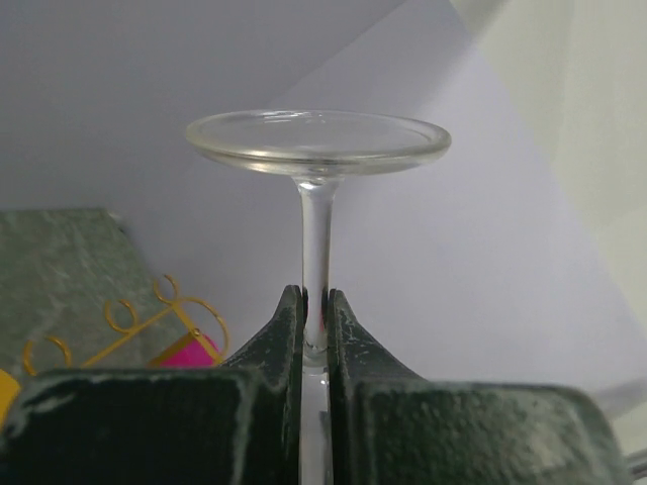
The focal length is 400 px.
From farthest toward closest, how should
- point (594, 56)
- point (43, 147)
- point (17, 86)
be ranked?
point (594, 56)
point (43, 147)
point (17, 86)

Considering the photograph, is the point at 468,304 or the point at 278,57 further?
the point at 468,304

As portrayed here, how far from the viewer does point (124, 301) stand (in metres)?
0.823

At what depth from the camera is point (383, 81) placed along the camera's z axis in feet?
2.688

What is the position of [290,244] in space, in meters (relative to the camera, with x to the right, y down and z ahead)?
(-0.072, -0.003, 0.895)

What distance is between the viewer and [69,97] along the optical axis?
0.529 metres

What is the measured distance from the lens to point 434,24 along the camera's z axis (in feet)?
2.585

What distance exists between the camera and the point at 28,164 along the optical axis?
61.1 centimetres

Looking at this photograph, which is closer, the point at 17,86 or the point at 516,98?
the point at 17,86

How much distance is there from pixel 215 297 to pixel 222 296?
0.062 feet

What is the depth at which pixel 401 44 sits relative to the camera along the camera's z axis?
0.804 metres

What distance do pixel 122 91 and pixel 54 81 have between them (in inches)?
3.93

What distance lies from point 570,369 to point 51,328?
3.252 ft

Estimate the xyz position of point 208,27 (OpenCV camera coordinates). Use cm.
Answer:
(-16.2, -31.0, 55.9)

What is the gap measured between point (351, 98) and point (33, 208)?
0.664m

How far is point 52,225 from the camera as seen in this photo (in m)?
0.765

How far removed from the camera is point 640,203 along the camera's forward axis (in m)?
0.806

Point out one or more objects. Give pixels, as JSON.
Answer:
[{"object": "wine glass", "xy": [316, 141]}]
